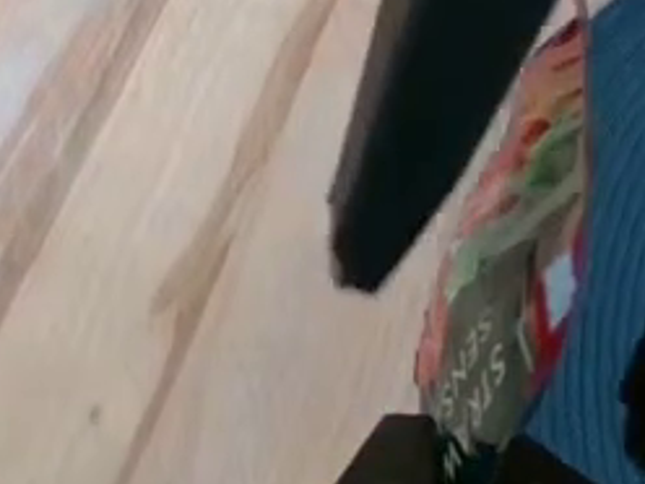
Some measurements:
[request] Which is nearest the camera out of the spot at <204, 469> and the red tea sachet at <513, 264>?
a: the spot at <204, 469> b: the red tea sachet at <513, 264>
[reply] b
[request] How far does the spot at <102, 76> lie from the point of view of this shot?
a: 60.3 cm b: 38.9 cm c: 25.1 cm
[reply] c
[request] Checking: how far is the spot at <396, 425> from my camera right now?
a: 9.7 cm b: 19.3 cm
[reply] a
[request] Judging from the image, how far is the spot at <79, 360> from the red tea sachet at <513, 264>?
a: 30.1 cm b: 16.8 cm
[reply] b
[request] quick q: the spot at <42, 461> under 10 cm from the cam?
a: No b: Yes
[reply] a
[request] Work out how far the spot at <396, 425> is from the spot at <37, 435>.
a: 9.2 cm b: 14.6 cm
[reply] b
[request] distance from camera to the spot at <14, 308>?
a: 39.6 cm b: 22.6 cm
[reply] b
